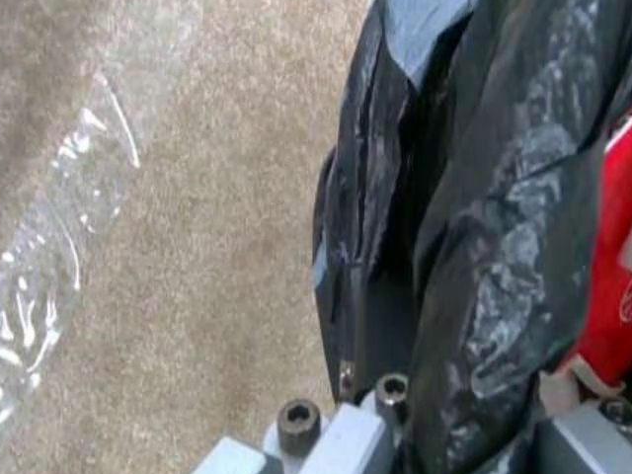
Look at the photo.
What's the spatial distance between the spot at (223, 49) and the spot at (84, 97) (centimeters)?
10.6
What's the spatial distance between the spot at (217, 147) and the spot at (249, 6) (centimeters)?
9.8
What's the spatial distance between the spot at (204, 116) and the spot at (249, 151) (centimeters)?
3.9
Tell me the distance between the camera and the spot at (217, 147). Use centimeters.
39.6
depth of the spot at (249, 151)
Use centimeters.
40.2
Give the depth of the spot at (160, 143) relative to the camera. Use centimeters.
38.5
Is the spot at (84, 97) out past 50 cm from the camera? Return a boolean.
false
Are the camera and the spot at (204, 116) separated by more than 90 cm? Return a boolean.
false
